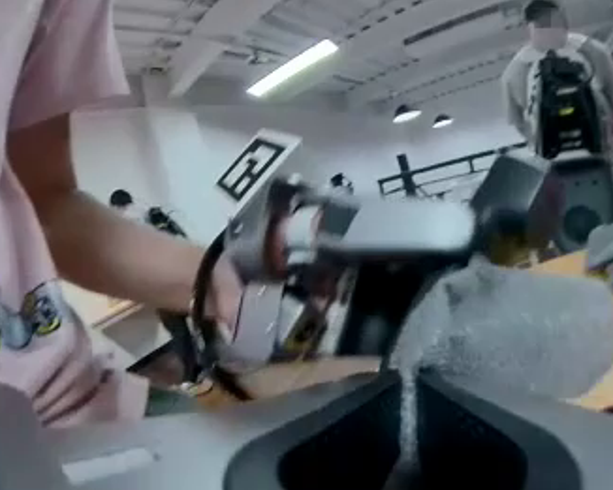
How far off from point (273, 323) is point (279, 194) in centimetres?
7.4

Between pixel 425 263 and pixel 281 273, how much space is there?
0.082 m

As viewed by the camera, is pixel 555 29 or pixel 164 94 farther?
pixel 164 94

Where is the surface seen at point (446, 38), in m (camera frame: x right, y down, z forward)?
(1.725, -2.922, 3.017)

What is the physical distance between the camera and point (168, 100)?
10.197 ft

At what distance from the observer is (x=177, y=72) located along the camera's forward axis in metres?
2.936

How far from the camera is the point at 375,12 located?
2.779 metres

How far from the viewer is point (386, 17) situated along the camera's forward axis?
2.920m

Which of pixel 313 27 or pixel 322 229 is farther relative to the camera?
pixel 313 27

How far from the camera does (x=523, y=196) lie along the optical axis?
9.7cm

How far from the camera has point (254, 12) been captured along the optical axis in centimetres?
205.4

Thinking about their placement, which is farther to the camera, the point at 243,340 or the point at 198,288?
the point at 198,288

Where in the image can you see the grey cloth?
[510, 325]

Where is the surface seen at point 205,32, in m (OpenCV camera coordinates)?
(-1.095, -1.961, 2.416)

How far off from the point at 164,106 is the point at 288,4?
1.724m

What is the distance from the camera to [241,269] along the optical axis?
0.565 ft

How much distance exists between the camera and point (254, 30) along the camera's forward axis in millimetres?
2817

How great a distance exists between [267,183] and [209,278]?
0.267 feet
